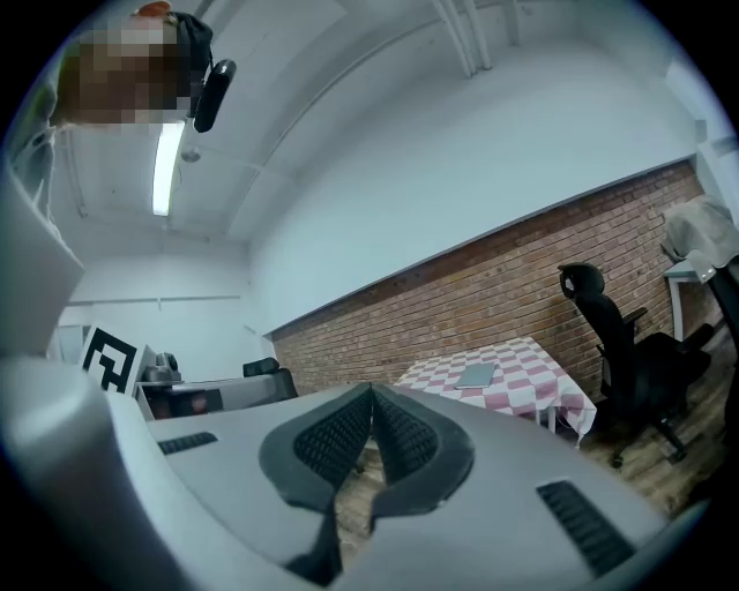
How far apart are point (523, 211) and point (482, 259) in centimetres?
38.4

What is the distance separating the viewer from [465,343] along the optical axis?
1.067 metres

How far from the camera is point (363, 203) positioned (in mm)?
1336

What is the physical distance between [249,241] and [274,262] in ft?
3.682

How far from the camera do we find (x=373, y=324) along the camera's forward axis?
1476mm

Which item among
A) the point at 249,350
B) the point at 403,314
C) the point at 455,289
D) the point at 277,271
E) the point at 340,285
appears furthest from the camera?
the point at 249,350

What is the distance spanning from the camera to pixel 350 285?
143.4 centimetres

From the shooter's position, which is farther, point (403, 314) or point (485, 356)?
point (403, 314)

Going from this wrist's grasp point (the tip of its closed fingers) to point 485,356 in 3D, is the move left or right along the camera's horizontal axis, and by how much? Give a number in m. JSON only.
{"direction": "right", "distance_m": 0.654}

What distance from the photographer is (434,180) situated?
40.00 inches

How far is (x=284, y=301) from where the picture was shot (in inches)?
79.59

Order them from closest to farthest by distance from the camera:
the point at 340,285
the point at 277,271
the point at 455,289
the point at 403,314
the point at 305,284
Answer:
the point at 455,289 < the point at 403,314 < the point at 340,285 < the point at 305,284 < the point at 277,271

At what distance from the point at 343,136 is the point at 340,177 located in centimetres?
52.9

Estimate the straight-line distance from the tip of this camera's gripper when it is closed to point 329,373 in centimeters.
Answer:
193.2

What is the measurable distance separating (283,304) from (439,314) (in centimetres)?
178.7

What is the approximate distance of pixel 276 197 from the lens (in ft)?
6.853

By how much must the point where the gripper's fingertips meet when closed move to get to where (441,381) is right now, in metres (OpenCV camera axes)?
(0.351, 0.369, 0.663)

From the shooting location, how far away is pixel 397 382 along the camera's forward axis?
3.089 ft

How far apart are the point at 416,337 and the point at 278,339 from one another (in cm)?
211.2

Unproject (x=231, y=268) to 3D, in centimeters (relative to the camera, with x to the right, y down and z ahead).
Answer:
(-233.0, -45.0, 244.2)

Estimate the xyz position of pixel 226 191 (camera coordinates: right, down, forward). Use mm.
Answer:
(-1919, -1389, 1718)

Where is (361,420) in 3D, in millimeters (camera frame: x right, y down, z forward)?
(-5, 70, 85)

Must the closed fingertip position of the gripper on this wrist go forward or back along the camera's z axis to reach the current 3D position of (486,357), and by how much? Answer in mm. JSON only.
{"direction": "forward", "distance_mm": 727}

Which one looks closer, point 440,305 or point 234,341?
point 440,305

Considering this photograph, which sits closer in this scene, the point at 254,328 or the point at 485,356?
the point at 485,356

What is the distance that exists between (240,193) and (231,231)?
2.570 feet

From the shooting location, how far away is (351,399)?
0.262ft
